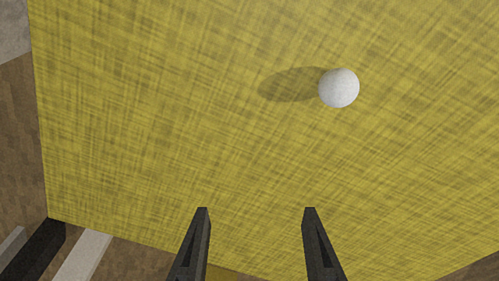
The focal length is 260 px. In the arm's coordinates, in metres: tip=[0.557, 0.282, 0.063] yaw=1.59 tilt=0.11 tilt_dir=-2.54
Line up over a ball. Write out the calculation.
Ball: at (338, 87)
Going straight down, the gripper lands at: (263, 96)
Error right in the picture ≈ 0.053 m
Error up in the picture ≈ 0.023 m
Picture right, in the arm's axes = (cos(yaw), sin(yaw)) = (cos(1.59), sin(1.59)) = (-0.019, 1.000)
Picture up, in the arm's axes = (-sin(yaw), cos(yaw)) = (-1.000, -0.019)
Move = error right × picture right + error up × picture up = 0.053 × (-0.019, 1.000) + 0.023 × (-1.000, -0.019) = (-0.024, 0.053) m
New position = tip + move = (0.557, 0.282) + (-0.024, 0.053) = (0.533, 0.335) m
Length of the move = √((-0.024)² + 0.053²) = 0.058 m
Lined up before the move (within 0.02 m)? 0.058 ≥ 0.02, so no
